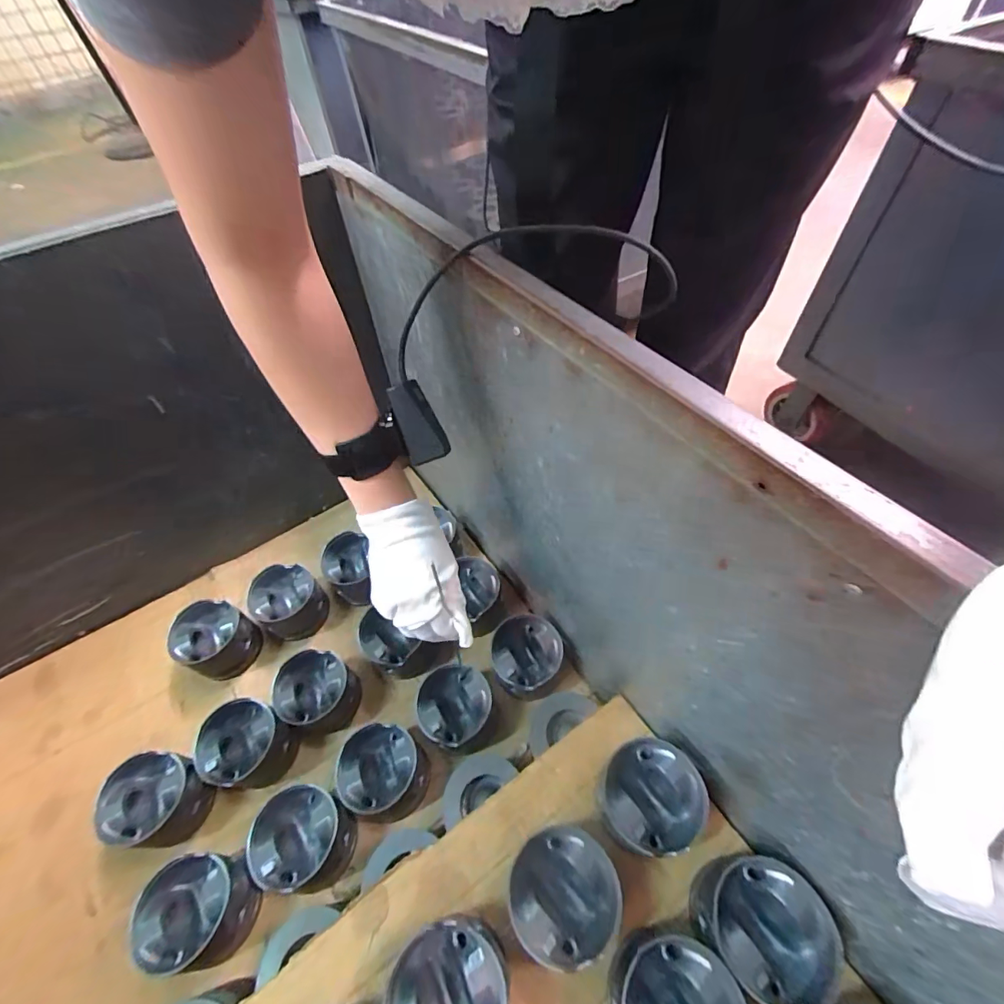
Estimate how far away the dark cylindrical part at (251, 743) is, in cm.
55.8
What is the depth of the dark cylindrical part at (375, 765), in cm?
53.2
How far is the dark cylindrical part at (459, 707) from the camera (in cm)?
57.3
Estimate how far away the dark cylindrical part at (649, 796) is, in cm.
43.3
